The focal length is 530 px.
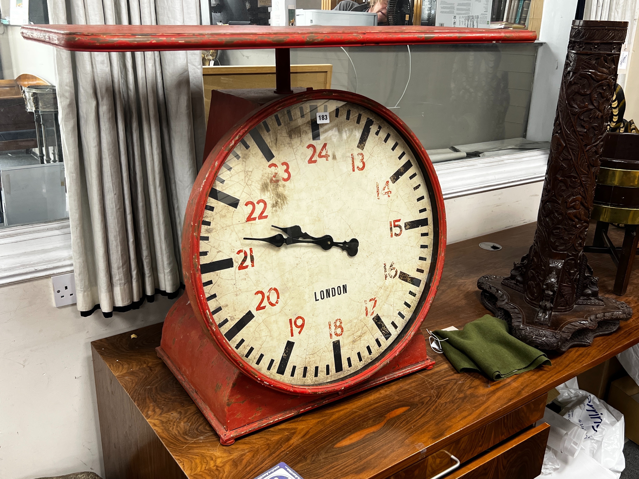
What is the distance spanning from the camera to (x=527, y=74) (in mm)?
2172

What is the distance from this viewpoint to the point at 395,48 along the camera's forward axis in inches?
67.8

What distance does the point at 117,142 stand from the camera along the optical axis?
103cm

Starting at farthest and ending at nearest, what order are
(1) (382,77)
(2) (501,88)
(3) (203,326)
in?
(2) (501,88) → (1) (382,77) → (3) (203,326)

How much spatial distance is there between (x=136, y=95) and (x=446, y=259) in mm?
1047

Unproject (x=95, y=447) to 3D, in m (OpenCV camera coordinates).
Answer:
(-0.53, 0.49, 1.26)

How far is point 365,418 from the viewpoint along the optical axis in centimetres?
94

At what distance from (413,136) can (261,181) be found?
0.96ft

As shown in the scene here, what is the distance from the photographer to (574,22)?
43.3 inches

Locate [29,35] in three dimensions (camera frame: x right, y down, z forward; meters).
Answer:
(-0.37, -0.26, 0.67)

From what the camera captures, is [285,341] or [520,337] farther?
[520,337]

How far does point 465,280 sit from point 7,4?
4.12 feet

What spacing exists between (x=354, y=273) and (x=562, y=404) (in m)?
1.29

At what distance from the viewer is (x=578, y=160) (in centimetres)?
112

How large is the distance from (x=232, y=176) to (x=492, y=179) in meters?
1.30

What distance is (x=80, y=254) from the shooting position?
1051mm

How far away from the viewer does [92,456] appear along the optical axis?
1.27m

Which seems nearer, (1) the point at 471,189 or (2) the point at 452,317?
(2) the point at 452,317

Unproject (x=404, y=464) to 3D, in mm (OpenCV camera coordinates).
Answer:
(137, 363, 859)

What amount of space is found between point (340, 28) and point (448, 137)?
1.34 metres

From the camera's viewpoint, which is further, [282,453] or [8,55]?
[8,55]

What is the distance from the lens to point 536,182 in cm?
198

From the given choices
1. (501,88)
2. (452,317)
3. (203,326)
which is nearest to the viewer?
(203,326)
